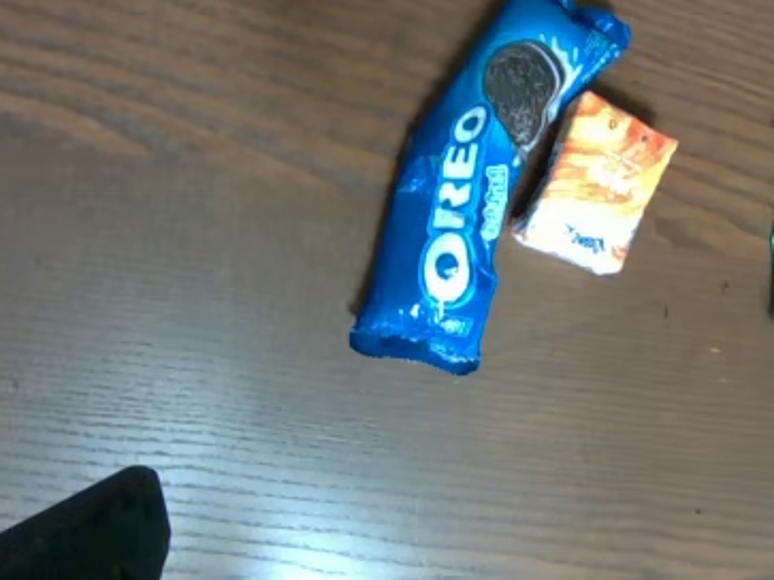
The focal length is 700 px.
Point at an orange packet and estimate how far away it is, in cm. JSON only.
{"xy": [610, 154], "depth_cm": 31.4}
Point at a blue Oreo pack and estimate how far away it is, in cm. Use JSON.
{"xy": [551, 45], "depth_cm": 30.2}
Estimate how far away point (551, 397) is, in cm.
35.2
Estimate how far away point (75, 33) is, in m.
0.279
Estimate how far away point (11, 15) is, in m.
0.273
